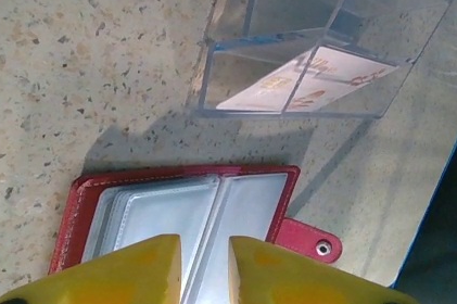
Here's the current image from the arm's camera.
From the camera's own point of view, is the red cover at x=299, y=238 toward its right or left?

right

Pushing it away from the image centre, which direction does the red cover at x=299, y=238 go: right or left?

right

